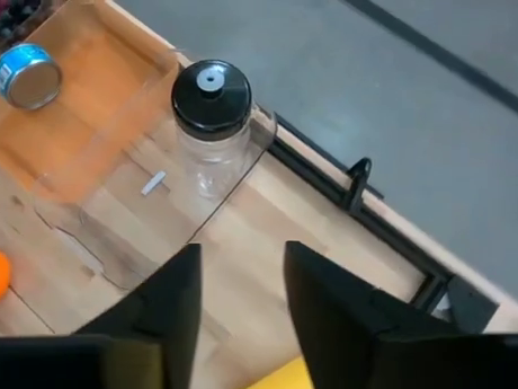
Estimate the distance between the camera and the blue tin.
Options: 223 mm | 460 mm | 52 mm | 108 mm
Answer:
460 mm
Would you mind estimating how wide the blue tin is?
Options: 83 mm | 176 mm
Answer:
83 mm
